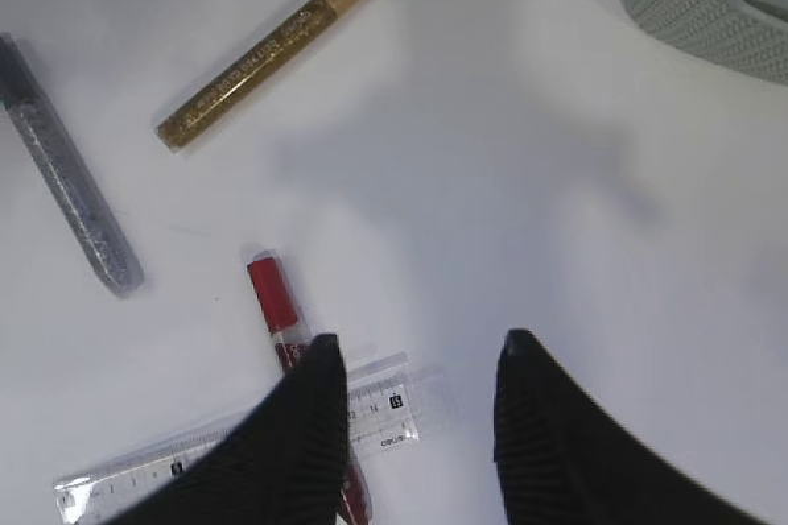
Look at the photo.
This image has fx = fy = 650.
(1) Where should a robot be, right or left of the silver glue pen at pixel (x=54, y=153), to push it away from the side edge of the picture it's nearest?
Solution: left
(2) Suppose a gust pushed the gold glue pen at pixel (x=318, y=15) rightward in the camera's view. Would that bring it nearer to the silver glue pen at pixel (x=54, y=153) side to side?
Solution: no
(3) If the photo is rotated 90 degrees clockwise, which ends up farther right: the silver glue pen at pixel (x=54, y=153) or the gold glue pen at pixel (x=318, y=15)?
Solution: the gold glue pen
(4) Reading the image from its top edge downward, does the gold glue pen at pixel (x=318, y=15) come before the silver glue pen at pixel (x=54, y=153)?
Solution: yes
